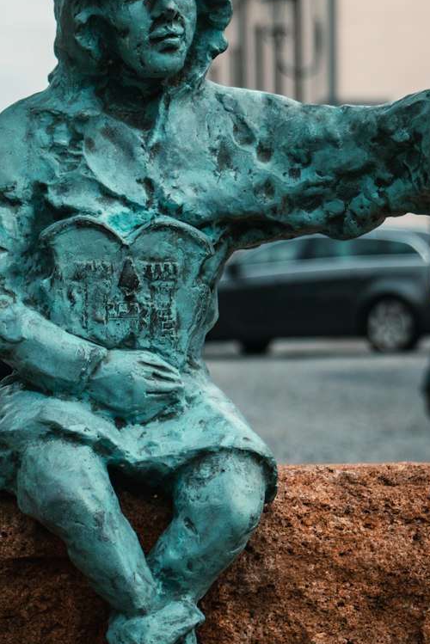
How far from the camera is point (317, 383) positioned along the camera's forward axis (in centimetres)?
1684

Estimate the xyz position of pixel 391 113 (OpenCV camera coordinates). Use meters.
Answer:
(0.37, -0.43, 4.06)

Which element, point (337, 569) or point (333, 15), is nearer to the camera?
point (337, 569)

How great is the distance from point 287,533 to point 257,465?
201mm

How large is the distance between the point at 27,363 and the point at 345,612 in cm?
82

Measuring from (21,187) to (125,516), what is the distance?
2.31 feet

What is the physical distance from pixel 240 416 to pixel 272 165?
54 cm

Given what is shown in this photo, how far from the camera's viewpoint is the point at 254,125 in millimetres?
4138

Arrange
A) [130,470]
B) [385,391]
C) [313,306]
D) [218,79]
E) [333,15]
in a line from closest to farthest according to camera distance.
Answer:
1. [130,470]
2. [385,391]
3. [313,306]
4. [333,15]
5. [218,79]

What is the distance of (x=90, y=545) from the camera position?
367 cm

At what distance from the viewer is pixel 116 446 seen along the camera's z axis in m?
3.78

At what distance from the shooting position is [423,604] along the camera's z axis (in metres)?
4.02

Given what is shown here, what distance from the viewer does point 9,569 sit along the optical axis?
3.89m

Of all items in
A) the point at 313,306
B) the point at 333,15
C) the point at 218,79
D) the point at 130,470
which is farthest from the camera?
the point at 218,79

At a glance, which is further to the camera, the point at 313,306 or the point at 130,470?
the point at 313,306

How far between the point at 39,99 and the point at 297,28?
29.2 m

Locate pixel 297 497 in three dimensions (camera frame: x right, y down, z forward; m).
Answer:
(0.17, 0.35, 3.99)

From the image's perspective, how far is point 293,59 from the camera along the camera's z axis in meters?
33.3

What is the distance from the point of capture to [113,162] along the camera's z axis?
4010 millimetres

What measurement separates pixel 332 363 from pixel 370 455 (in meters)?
9.92

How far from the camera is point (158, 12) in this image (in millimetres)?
3909

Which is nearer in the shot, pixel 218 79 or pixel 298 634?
pixel 298 634

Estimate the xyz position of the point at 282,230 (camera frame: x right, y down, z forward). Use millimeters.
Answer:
(144, -194, 4180)
